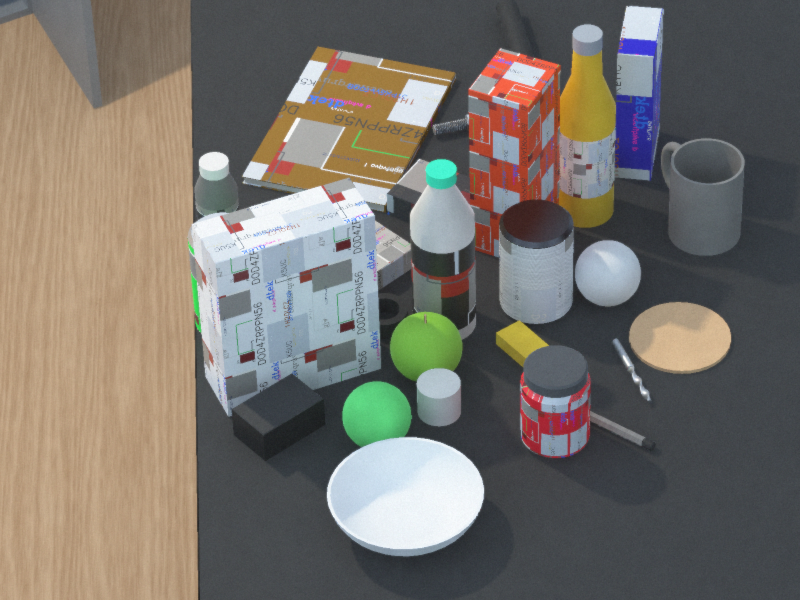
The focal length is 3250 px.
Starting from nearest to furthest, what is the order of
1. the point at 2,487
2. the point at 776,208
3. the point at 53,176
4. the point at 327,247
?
the point at 327,247, the point at 776,208, the point at 2,487, the point at 53,176

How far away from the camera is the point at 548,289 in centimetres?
324.9

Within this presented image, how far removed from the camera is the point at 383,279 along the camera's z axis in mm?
3325

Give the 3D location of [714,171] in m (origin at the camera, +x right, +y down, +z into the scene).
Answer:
(0.326, -0.133, 3.372)

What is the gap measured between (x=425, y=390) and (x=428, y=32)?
0.624 m

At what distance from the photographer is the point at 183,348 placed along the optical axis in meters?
4.486

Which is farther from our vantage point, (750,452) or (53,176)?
(53,176)

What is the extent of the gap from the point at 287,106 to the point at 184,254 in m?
1.116

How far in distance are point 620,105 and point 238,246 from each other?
20.24 inches

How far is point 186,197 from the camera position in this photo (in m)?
4.726

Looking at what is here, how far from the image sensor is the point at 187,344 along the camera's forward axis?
4492mm

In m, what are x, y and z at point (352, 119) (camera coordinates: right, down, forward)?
(-0.051, -0.195, 3.522)

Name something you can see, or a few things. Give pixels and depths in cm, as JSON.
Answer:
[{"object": "bowl", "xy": [405, 496], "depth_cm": 310.3}, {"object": "bottle", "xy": [587, 134], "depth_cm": 331.0}]

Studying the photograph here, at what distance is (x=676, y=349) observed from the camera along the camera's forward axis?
324.6 cm

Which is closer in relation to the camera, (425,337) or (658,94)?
(425,337)

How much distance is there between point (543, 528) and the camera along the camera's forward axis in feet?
10.080

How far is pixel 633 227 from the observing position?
133.56 inches

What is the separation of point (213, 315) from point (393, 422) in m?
0.202
